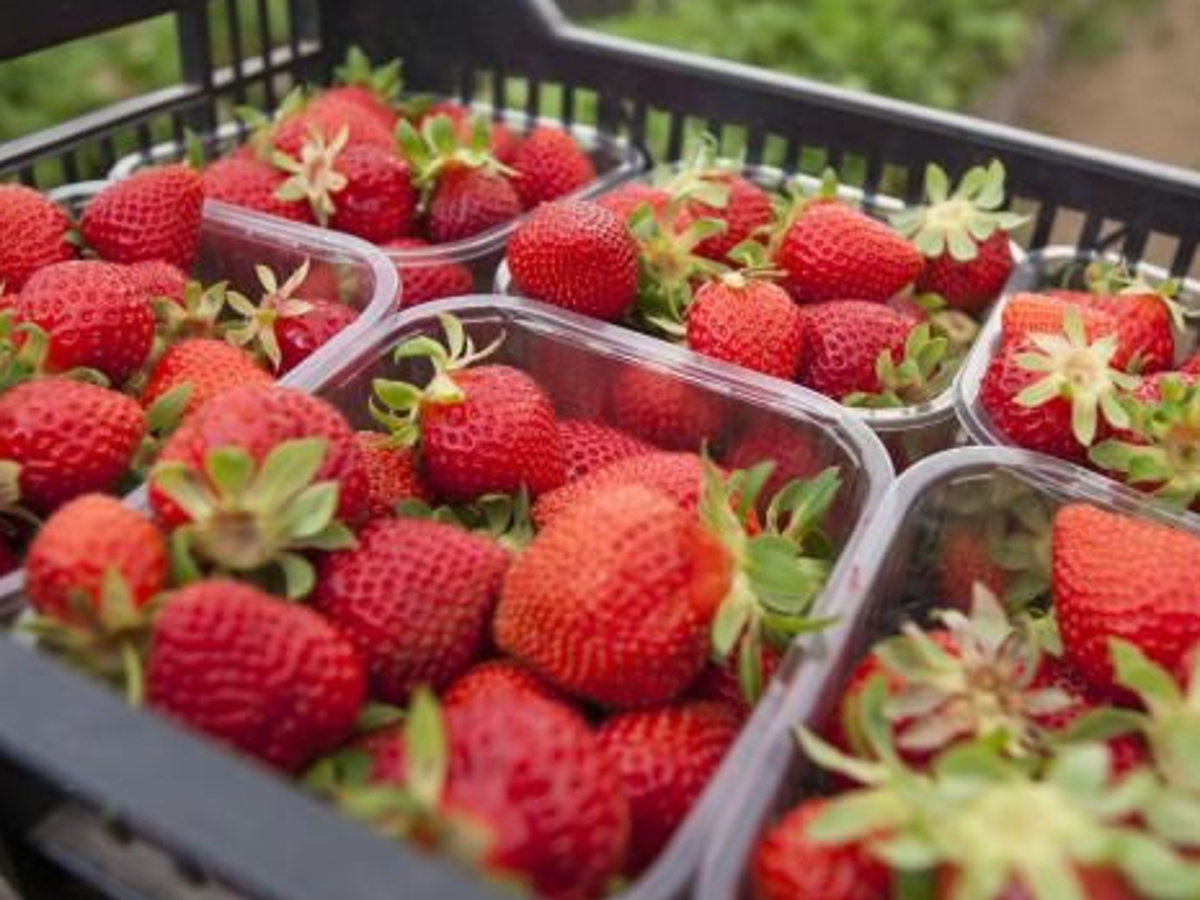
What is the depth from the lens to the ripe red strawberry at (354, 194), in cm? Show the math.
Opposite edges: (274, 155), (414, 209)
Physical size across the line of sight ≈ 4.2 cm
Size in pixels = √((414 - 274)² + (209 - 155)²) = 150 px
Focal length ≈ 1190 px
Distance = focal length × physical size / size in pixels = 1190 × 4.2 / 150 = 33.3 cm
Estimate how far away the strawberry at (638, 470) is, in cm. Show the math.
Opposite edges: (536, 503), (703, 487)
Physical size across the line of sight ≈ 3.6 cm
Size in pixels = √((703 - 536)² + (503 - 487)²) = 168 px
Distance = focal length × physical size / size in pixels = 1190 × 3.6 / 168 = 25.5 cm
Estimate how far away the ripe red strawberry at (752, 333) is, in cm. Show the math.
Opposite edges: (686, 308), (804, 342)
Physical size across the line of sight ≈ 3.0 cm
Size in pixels = √((804 - 686)² + (342 - 308)²) = 123 px
Distance = focal length × physical size / size in pixels = 1190 × 3.0 / 123 = 29.0 cm
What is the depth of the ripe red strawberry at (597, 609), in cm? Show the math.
Opposite edges: (498, 595), (726, 595)
Physical size across the line of sight ≈ 4.1 cm
Size in pixels = 726 - 498 = 228 px
Distance = focal length × physical size / size in pixels = 1190 × 4.1 / 228 = 21.4 cm
